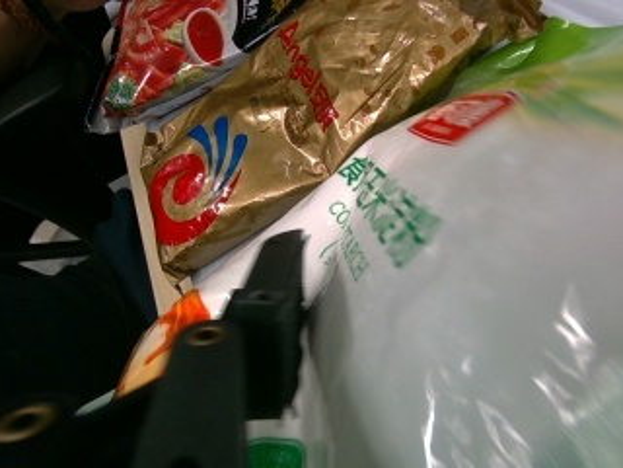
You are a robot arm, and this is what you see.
Euclidean distance the spot at pixel (x=82, y=151) to the gold packet at (x=312, y=108) ... 35 cm.
estimated depth of the gold packet at (x=312, y=108) ... 17 cm.
distance camera to the spot at pixel (x=476, y=69) ... 15 cm.
the spot at pixel (x=481, y=51) distance from viewpoint ... 15 cm.
the spot at pixel (x=226, y=174) camera depth ... 18 cm.
the spot at pixel (x=82, y=151) camera depth ... 44 cm.
deeper of the spot at pixel (x=73, y=357) and the spot at pixel (x=250, y=180) ... The spot at pixel (x=73, y=357).
